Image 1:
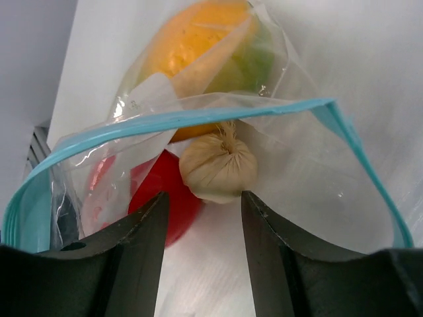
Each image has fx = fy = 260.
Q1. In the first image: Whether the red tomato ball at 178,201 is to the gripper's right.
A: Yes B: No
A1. B

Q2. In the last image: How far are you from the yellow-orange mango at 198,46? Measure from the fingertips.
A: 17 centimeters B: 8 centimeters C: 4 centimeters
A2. B

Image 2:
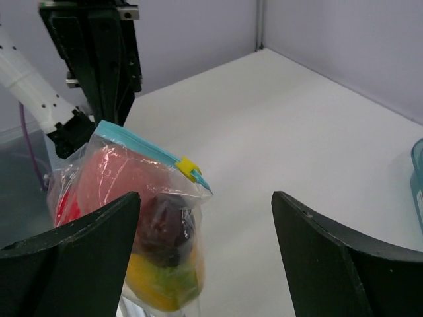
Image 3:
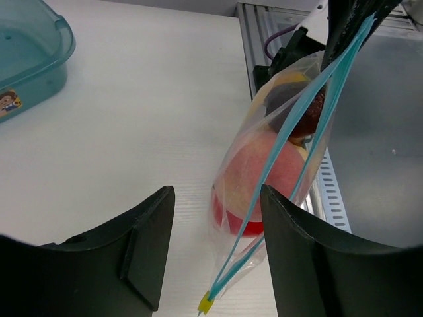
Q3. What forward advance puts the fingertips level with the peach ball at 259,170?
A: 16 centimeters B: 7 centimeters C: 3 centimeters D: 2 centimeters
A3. C

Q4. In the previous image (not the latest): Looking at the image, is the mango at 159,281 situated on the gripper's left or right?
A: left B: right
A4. A

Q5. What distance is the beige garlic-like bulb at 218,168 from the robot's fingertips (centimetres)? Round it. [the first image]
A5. 2 centimeters

